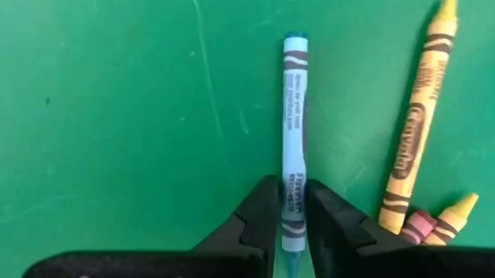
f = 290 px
<question>A card covers exactly one half of the image, left or right. Which half must it be if the yellow crayon near (418, 115) is showing? Format: JSON</question>
<answer>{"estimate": "left"}</answer>
<question>If the blue crayon near (294, 115) were pushed directly away from the yellow crayon near (418, 115), would it move to the left or right in the image? Format: JSON</question>
<answer>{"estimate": "left"}</answer>
